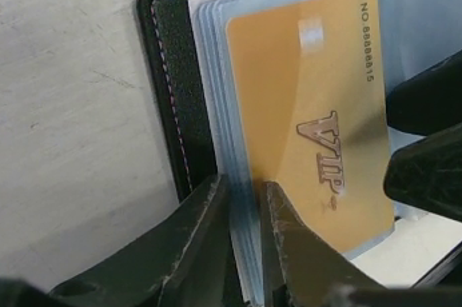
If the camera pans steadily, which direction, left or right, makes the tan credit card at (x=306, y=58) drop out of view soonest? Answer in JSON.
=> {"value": "left"}
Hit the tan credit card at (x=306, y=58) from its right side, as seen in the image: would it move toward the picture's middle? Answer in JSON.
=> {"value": "yes"}
